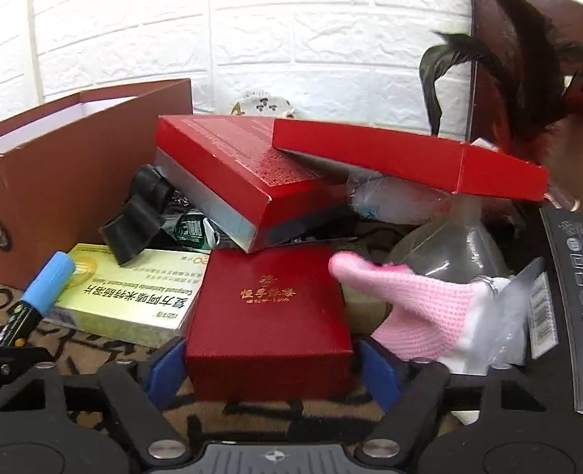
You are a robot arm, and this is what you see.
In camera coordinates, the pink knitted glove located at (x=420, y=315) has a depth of 12.4 cm.
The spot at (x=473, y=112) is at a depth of 38.2 cm.
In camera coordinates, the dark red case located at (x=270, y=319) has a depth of 15.3 cm.
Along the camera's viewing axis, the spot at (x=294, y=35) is 39.5 cm out.
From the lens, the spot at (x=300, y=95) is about 43.1 cm away.
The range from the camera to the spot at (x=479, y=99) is 37.1 cm.
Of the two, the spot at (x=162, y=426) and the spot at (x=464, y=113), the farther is the spot at (x=464, y=113).
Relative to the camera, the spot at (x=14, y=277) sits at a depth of 21.2 cm.
